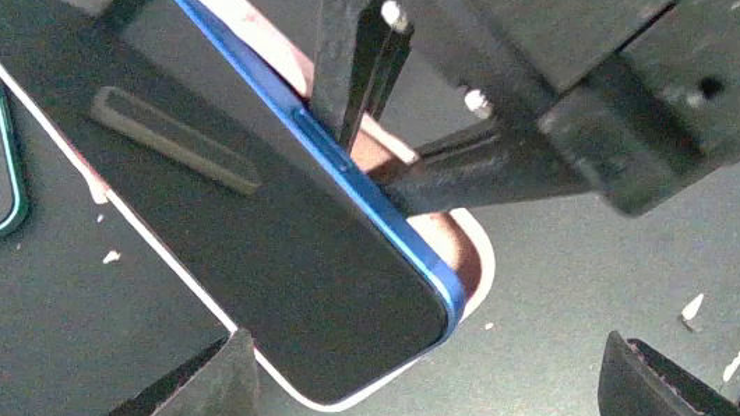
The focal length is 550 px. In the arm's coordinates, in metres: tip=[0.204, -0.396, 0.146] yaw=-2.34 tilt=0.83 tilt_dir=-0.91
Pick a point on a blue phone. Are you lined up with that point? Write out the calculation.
Blue phone: at (208, 145)
Going straight down, the gripper lands at: (408, 373)
Offset right in the image ≈ -0.050 m
Offset up in the image ≈ 0.052 m
Image right, in the arm's axes = (cos(yaw), sin(yaw)) = (cos(-2.34), sin(-2.34)) = (-0.696, -0.718)
Image up, in the arm's axes = (-sin(yaw), cos(yaw)) = (0.718, -0.696)
Move = offset right * image right + offset up * image up = -0.050 * (-0.696, -0.718) + 0.052 * (0.718, -0.696) = (0.072, 0.000) m
New position = tip + move = (0.204, -0.396) + (0.072, 0.000) = (0.276, -0.396) m
Length of the move = sqrt(0.072^2 + 0.000^2) = 0.072 m
Lined up (within 0.02 m)? 0.072 >= 0.02, so no
